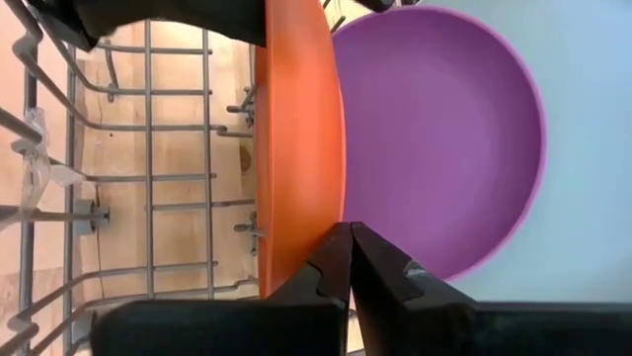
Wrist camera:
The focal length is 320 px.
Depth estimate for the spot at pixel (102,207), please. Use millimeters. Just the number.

250

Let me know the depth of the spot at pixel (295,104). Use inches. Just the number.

3.8

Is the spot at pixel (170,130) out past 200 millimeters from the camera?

yes

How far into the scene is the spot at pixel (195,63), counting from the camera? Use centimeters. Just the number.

30.1

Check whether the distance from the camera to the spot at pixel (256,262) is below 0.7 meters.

yes

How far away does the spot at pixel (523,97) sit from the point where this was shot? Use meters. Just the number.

0.186

